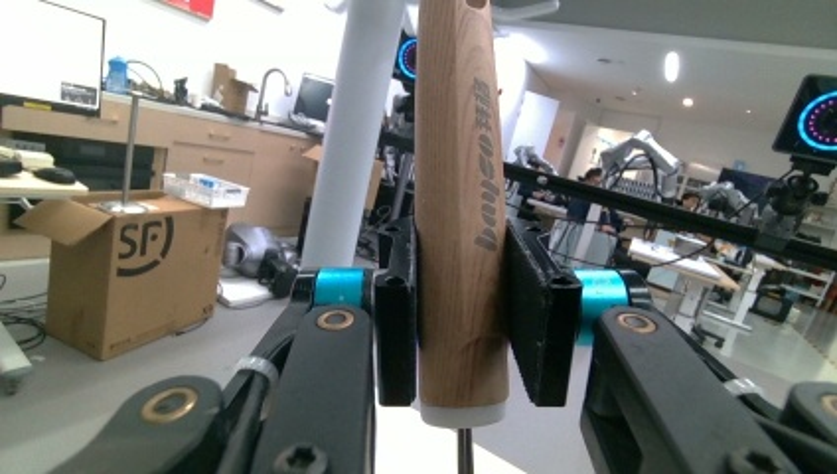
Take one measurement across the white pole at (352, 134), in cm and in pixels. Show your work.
Real size ≈ 1.9 cm
Edge pixels: (326, 130), (377, 139)
Size in pixels = sqrt((377 - 326)^2 + (139 - 130)^2) = 52 px
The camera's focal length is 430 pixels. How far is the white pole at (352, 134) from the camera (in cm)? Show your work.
Depth = focal length * real size / size in pixels = 430 * 1.9 / 52 = 15.7 cm
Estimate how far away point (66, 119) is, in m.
1.95
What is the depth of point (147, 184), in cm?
223.8
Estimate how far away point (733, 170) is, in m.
4.88
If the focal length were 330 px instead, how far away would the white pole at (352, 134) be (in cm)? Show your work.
Depth = focal length * real size / size in pixels = 330 * 1.9 / 52 = 12.1 cm
